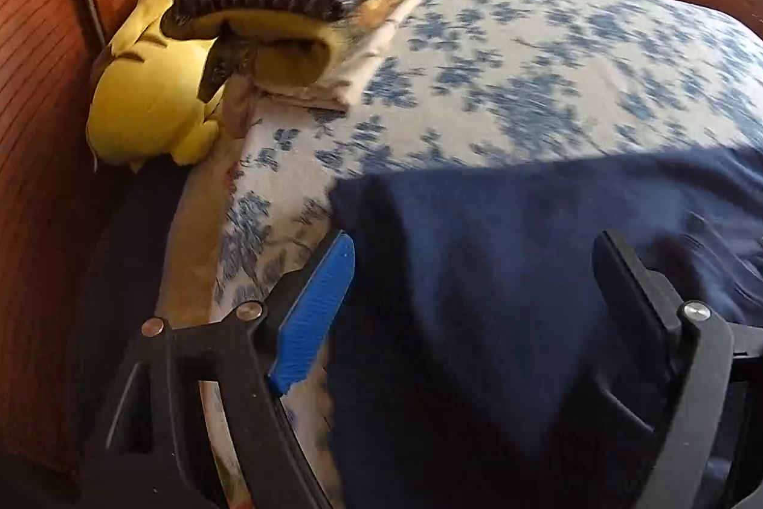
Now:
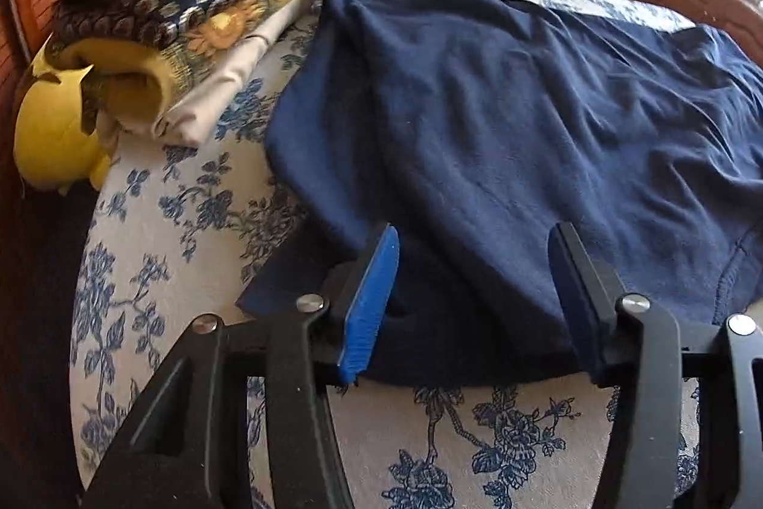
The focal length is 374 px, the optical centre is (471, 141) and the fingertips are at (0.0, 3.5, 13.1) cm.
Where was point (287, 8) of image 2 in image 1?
out of view
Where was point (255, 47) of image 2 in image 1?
[390, 29]
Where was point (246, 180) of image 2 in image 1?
[400, 137]
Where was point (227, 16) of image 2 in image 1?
[377, 0]
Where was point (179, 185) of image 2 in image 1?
[333, 141]
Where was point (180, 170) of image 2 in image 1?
[331, 129]
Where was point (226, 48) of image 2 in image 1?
[374, 27]
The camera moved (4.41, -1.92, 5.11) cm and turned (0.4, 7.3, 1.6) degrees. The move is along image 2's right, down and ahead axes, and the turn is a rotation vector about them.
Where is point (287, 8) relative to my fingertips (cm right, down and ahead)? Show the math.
Same point in image 1: out of view, so can't triangulate
Depth by eye ≈ 24.2 cm
Right of the camera ≈ -13.8 cm
Down from the camera ≈ -9.9 cm
From the fingertips = (right, down, depth) - fingertips = (-13.8, -9.9, 24.2) - (0.0, 3.5, 13.1) = (-13.8, -13.4, 11.1) cm
Between the fingers? no
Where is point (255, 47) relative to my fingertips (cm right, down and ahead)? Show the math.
Same point in image 1: (390, 29)
Lens distortion: too large to triangulate
Depth by eye ≈ 21.2 cm
Right of the camera ≈ -14.3 cm
Down from the camera ≈ -6.2 cm
From the fingertips = (right, down, depth) - fingertips = (-14.3, -6.2, 21.2) - (0.0, 3.5, 13.1) = (-14.3, -9.7, 8.1) cm
Between the fingers? no
